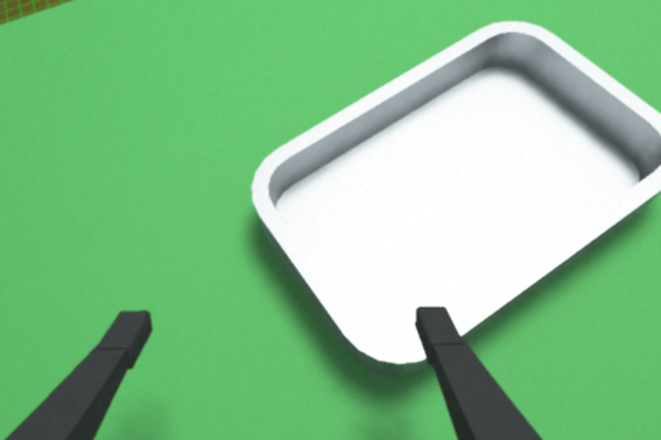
Query: Sideways distance, fingertips to the tray at 459,188? In m, please.
Result: Probably 0.077 m to the right.
Query: Up-down offset from the TCP line to the tray at 459,188, per the wrist camera? In m, please.
Result: Moving 0.017 m up aligns it.
Query: Depth reading at the tray at 459,188? In m, please.
Result: The depth is 0.240 m.
